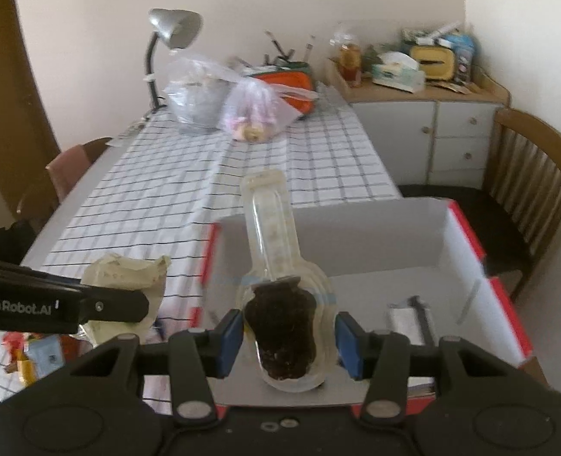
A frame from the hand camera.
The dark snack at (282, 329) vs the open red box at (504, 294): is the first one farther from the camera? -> no
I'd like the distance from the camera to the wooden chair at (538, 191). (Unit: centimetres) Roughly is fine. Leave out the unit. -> 74
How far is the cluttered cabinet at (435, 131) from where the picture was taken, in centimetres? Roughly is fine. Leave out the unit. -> 94
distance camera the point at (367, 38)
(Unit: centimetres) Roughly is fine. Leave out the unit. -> 104
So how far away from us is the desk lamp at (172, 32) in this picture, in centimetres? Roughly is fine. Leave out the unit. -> 76
